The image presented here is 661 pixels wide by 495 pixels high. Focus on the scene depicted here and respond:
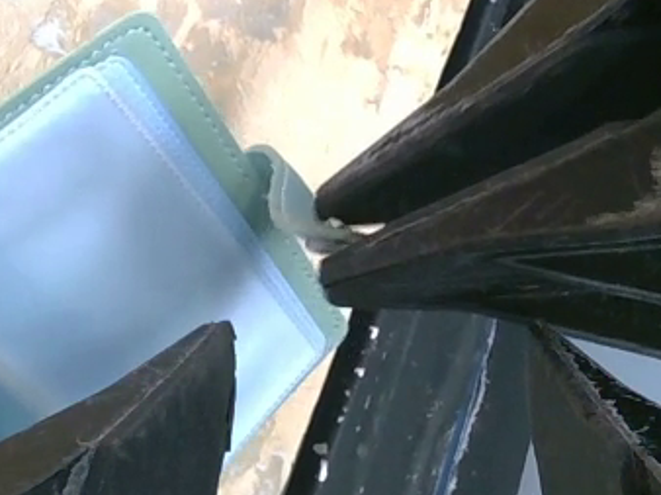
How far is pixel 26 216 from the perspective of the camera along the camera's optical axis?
149 millimetres

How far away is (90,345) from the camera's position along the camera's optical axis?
0.160 metres

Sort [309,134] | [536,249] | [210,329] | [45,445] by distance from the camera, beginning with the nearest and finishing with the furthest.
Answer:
[45,445] < [536,249] < [210,329] < [309,134]

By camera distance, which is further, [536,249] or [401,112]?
[401,112]

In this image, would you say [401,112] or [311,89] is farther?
[401,112]

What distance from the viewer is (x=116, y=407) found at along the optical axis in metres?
0.104

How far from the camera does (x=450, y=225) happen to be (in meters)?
0.123

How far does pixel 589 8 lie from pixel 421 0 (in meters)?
0.183

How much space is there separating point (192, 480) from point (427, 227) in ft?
0.180

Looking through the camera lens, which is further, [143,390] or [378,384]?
[378,384]

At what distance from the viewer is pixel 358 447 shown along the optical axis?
0.248m

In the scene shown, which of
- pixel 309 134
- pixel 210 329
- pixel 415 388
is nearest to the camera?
pixel 210 329

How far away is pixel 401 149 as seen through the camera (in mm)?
135

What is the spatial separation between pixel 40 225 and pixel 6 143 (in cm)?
1.6

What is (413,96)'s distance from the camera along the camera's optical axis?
10.97 inches

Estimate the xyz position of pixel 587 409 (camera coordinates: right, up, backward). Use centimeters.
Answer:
(3.4, -2.2, -9.9)

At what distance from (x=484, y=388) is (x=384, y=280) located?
0.170 meters

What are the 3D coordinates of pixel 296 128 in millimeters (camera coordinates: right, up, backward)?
(-10, 37, -234)

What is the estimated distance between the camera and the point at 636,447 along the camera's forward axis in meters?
0.085

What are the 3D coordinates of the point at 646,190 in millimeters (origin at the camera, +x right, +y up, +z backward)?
(42, 8, -97)

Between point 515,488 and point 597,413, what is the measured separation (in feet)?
0.758

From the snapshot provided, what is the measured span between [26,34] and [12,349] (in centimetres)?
7.0

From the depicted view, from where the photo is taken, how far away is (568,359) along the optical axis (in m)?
0.120
